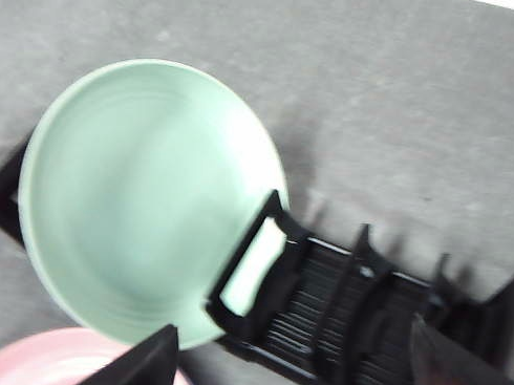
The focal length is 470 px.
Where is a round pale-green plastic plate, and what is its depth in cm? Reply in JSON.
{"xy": [150, 169], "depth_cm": 34.9}
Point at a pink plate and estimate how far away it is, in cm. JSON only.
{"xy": [28, 372], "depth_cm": 36.5}
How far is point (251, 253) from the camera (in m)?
0.389
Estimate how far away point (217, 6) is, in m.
0.610
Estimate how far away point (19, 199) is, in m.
0.394
